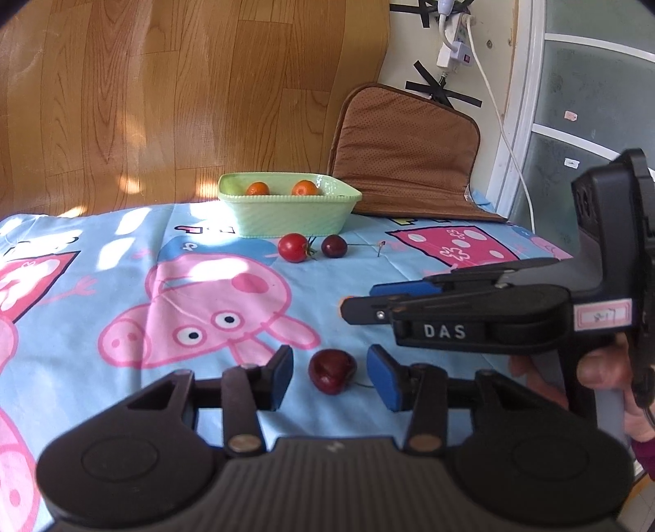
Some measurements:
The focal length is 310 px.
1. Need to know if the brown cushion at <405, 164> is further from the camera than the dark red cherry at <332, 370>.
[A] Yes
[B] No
A
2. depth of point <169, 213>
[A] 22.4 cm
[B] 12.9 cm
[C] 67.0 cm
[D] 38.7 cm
D
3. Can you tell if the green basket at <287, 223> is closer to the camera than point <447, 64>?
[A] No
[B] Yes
B
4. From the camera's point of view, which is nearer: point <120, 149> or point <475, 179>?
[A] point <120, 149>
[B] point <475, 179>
A
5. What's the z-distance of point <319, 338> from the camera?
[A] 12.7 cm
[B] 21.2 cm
B
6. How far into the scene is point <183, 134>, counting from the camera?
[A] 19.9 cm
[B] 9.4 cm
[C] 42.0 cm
C
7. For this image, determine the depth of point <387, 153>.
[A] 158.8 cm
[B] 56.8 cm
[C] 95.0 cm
B
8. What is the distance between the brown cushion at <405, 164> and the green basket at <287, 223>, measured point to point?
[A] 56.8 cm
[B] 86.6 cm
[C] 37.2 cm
C
